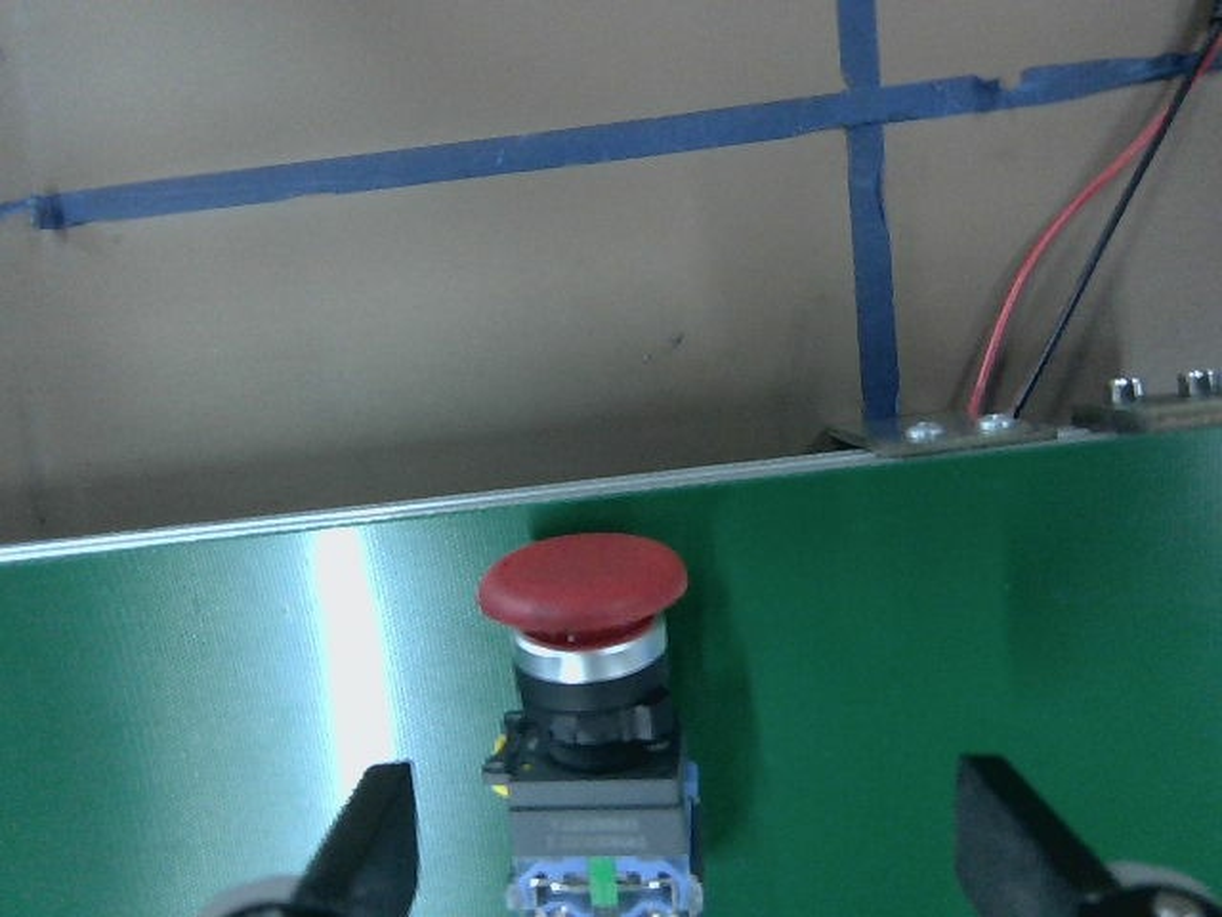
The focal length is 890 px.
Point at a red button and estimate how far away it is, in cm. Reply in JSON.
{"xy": [575, 591], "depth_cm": 16.4}
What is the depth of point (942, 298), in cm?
24.5
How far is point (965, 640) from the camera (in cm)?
18.5
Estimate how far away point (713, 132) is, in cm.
24.6
